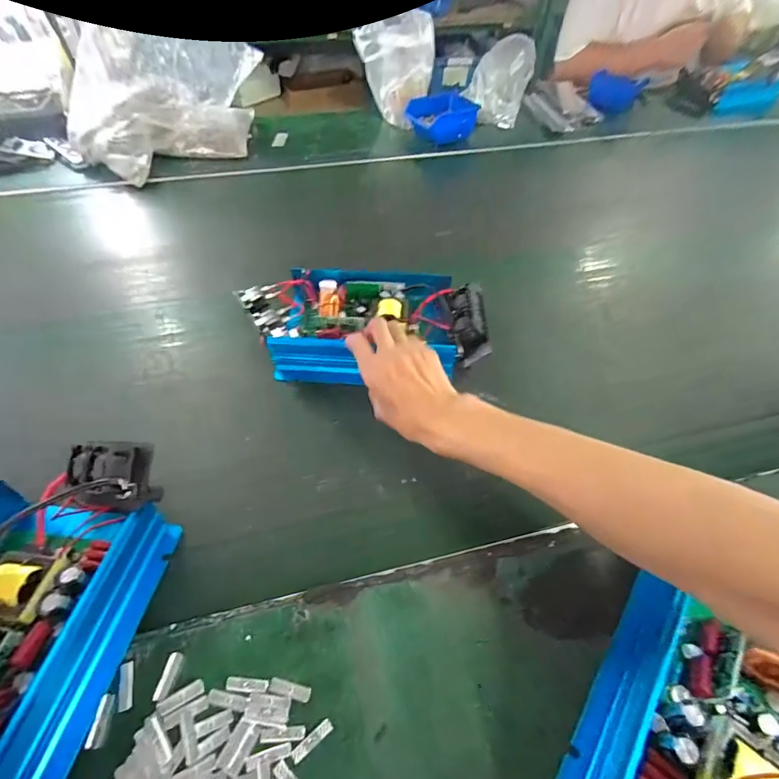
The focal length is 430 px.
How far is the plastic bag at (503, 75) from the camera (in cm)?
98.3
